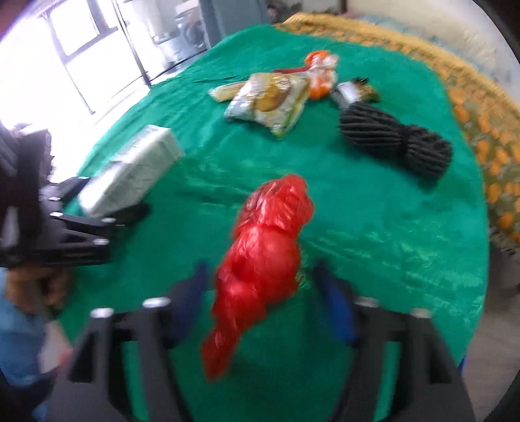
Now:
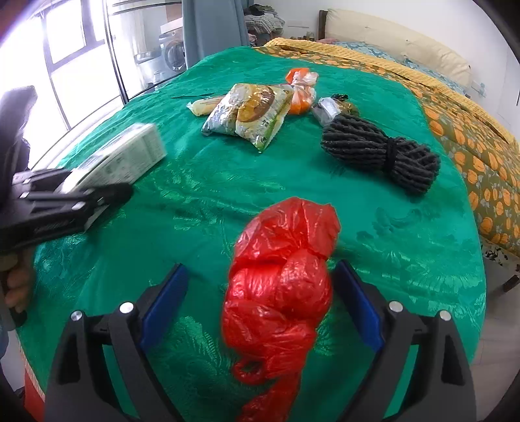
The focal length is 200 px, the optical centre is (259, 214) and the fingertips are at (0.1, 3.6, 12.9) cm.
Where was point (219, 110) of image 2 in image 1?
[239, 99]
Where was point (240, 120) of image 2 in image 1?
[260, 109]
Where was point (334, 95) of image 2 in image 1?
[354, 79]
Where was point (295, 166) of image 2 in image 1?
[313, 153]
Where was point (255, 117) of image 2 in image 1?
[274, 106]
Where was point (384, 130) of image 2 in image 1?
[400, 116]
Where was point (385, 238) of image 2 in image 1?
[391, 229]
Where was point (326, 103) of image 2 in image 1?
[345, 89]
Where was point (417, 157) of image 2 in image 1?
[430, 141]
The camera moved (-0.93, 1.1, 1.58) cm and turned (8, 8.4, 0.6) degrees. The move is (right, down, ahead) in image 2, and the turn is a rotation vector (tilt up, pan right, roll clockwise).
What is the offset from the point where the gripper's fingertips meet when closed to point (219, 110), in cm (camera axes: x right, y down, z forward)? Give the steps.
In image 1: (239, 99)
Lens distortion: too large to triangulate
Depth ≈ 18.8 cm
Right of the camera ≈ -4.3 cm
Down from the camera ≈ -11.0 cm
Offset = (right, down, depth) − fingertips = (-4.3, -11.0, 18.8) − (0.1, 3.6, 12.9) = (-4.4, -14.6, 5.9) cm
Between the fingers? no
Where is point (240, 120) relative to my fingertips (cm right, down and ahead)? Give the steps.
In image 1: (260, 109)
Lens distortion: too large to triangulate
Depth ≈ 17.5 cm
Right of the camera ≈ -1.8 cm
Down from the camera ≈ -8.9 cm
Offset = (right, down, depth) − fingertips = (-1.8, -8.9, 17.5) − (0.1, 3.6, 12.9) = (-1.9, -12.5, 4.6) cm
Between the fingers? no
